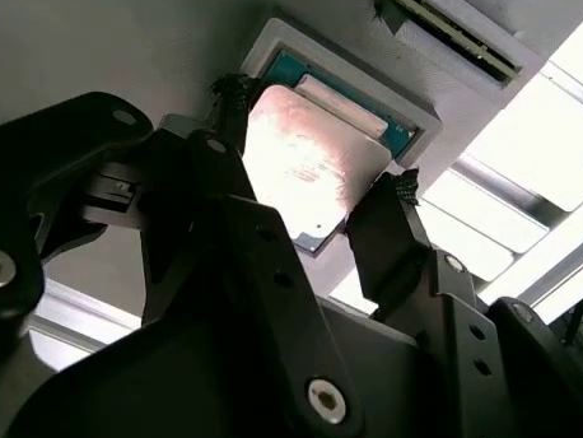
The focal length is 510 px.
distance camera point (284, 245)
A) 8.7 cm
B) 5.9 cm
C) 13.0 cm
A
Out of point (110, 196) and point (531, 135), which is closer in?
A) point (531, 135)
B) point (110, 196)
B
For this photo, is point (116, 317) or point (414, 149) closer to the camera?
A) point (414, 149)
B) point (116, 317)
A
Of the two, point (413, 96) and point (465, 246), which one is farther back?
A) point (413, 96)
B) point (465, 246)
B
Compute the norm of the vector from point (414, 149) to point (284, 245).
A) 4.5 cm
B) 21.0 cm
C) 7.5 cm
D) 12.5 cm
C
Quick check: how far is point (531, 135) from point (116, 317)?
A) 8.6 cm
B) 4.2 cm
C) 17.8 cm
C
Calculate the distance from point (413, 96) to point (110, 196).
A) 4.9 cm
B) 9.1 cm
B
